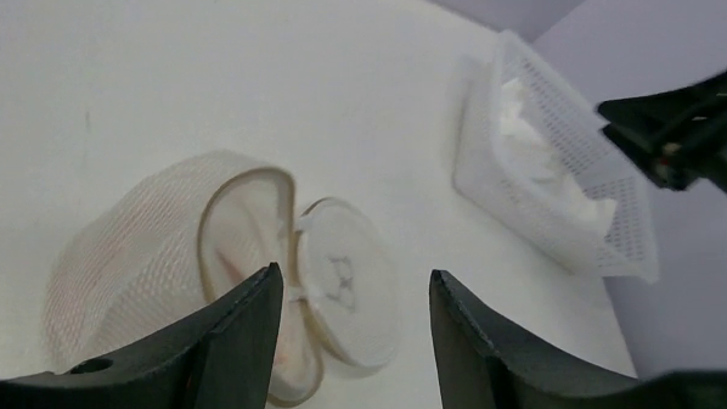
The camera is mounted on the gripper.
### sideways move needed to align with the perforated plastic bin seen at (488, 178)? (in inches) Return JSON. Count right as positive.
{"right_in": 5}

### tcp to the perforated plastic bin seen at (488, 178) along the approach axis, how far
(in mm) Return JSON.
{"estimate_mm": 321}

